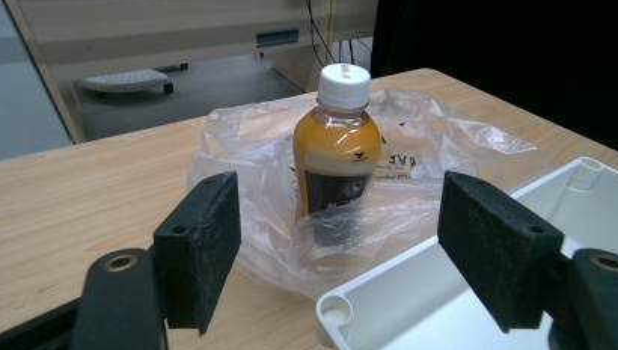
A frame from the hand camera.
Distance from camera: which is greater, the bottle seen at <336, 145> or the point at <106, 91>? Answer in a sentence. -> The point at <106, 91> is farther.
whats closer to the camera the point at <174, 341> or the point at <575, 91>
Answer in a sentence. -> The point at <174, 341> is nearer.
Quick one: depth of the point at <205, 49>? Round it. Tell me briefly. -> About 1.35 m.
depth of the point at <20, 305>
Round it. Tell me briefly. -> Looks like 0.24 m.
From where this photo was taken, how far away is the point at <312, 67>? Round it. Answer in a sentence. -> That's 1.77 m.
